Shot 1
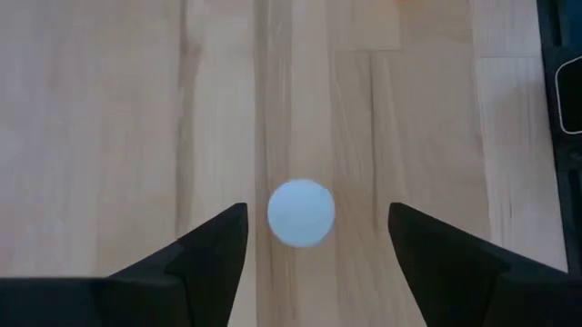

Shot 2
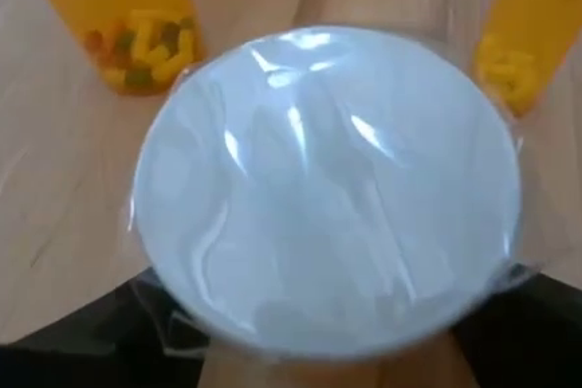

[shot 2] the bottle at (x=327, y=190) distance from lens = 74 mm.
